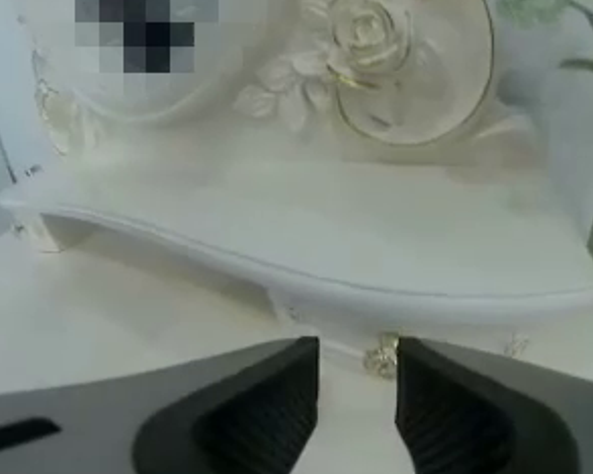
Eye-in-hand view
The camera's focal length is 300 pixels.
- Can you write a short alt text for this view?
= A two-fingered gripper faces an ornate white piece with a curved ledge, a moulded rose and gold trim.
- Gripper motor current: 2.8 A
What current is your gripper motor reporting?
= 2.8 A
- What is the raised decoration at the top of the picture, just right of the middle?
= A moulded rose
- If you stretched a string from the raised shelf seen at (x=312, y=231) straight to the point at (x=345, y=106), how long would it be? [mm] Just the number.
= 102
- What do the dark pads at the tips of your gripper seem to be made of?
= They look like they are made of black rubber or soft plastic.
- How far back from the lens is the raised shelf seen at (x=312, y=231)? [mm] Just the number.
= 176
